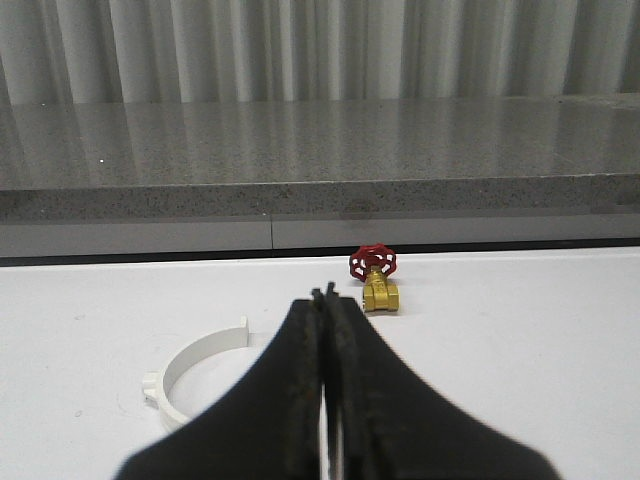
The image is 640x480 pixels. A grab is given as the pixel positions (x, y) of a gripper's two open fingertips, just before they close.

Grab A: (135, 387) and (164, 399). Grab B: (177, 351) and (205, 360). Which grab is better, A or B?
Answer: B

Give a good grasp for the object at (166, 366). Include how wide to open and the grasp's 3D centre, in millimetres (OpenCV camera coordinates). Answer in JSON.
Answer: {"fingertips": [[160, 355], [204, 368]], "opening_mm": 47, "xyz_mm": [-117, 122, 417]}

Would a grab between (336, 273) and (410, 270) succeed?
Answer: Yes

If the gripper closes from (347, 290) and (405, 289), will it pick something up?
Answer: Yes

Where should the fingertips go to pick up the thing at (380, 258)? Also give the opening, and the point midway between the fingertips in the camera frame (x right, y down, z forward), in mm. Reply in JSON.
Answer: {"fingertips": [[352, 287], [398, 284]], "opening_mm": 48, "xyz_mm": [57, 70, 508]}

